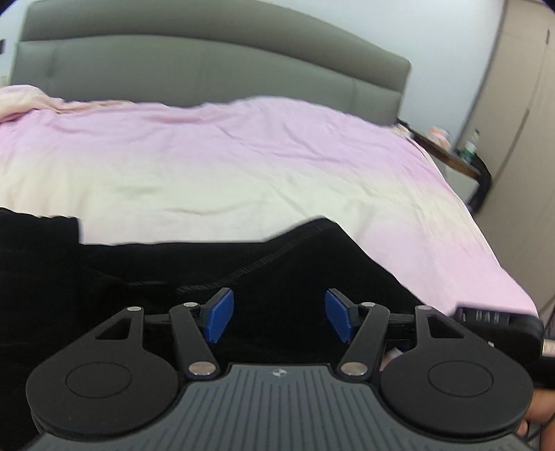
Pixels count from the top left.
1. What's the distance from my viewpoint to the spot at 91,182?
0.338 metres
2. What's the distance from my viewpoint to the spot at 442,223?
0.531 metres
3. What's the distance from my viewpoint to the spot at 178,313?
0.092 metres
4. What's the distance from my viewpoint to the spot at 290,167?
0.553 metres
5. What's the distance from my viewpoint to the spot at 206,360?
0.065 metres
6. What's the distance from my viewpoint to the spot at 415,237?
0.410 metres
